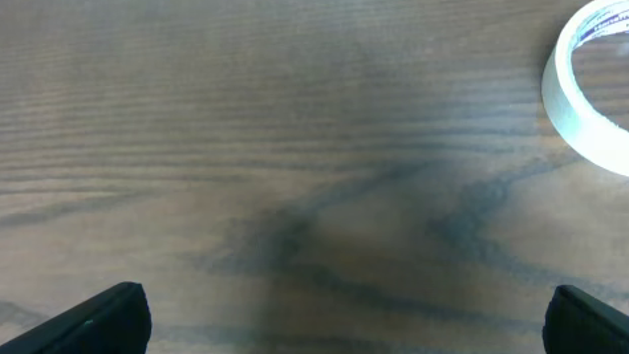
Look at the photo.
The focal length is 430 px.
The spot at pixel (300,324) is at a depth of 195 millimeters.
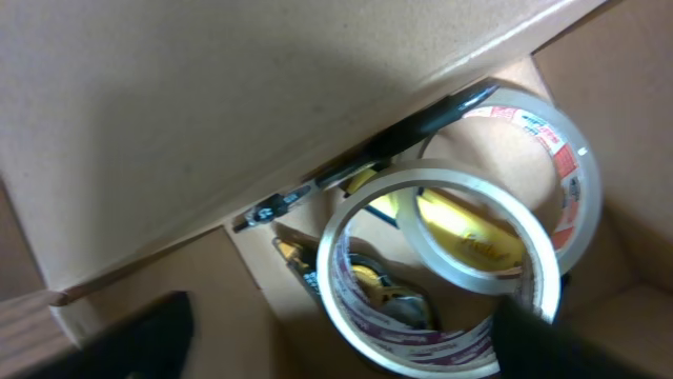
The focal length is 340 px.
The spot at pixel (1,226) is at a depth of 92 millimeters.
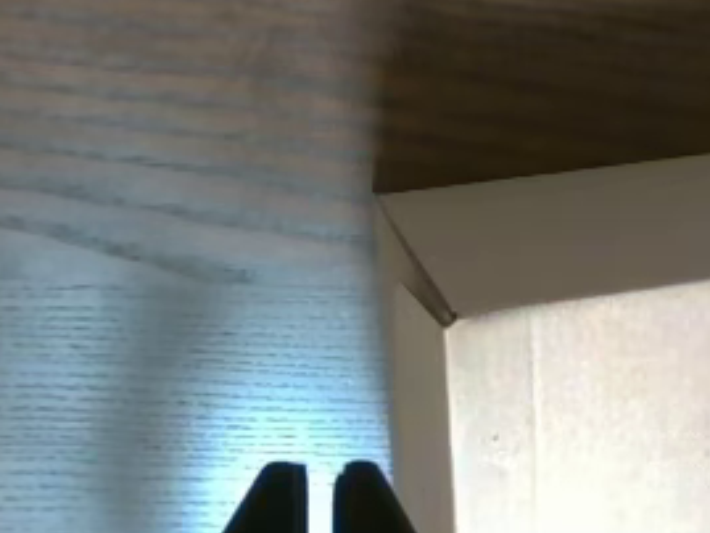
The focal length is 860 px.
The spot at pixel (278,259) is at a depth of 288 millimeters.
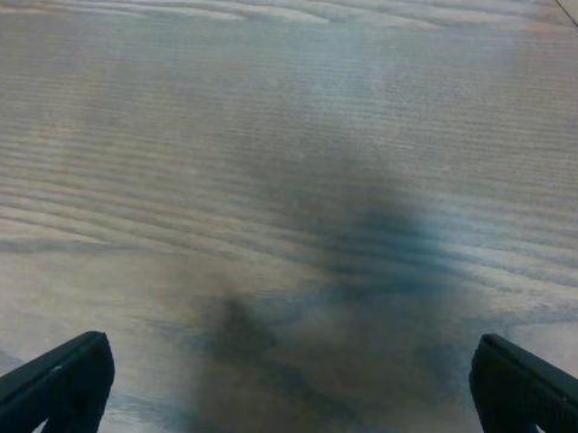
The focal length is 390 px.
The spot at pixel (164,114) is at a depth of 241 millimeters.
